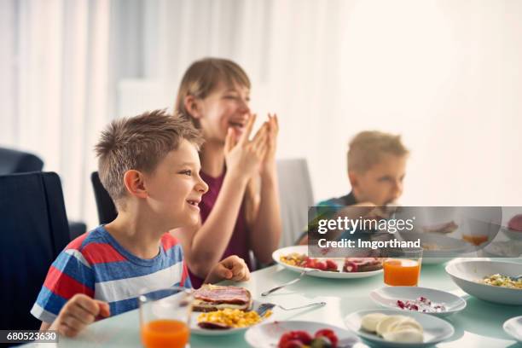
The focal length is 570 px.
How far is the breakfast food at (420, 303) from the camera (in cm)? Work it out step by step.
Edge pixels: (396, 300), (446, 308)
True size: about 9.8 cm
Size in pixels = sqrt((446 - 396)^2 + (308 - 300)^2) = 51 px
Distance = focal length * true size / size in pixels = 570 * 9.8 / 51 = 109.5 cm
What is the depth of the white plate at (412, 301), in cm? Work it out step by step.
Edge pixels: (371, 292), (465, 307)
True size: about 19.4 cm
Size in pixels = sqrt((465 - 371)^2 + (307 - 292)^2) = 95 px
Distance = focal length * true size / size in pixels = 570 * 19.4 / 95 = 116.4 cm
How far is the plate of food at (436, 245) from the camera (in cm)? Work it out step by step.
Edge pixels: (403, 240), (473, 246)
True size: about 18.7 cm
Size in pixels = sqrt((473 - 403)^2 + (246 - 240)^2) = 70 px
Distance = focal length * true size / size in pixels = 570 * 18.7 / 70 = 152.3 cm
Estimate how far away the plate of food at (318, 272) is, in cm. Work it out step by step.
Edge pixels: (278, 249), (369, 277)
True size: about 22.8 cm
Size in pixels = sqrt((369 - 278)^2 + (277 - 249)^2) = 95 px
Distance = focal length * true size / size in pixels = 570 * 22.8 / 95 = 136.8 cm
